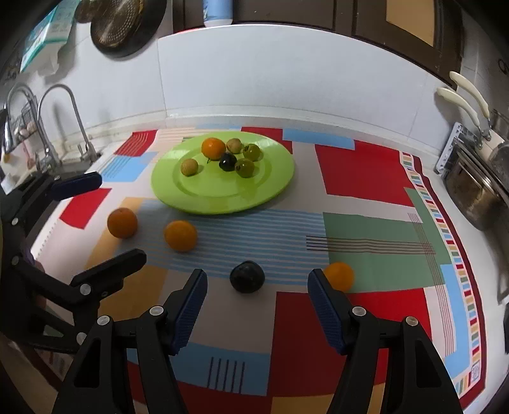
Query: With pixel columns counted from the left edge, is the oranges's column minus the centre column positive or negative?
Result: Negative.
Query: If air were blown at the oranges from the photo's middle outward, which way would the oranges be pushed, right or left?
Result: Left.
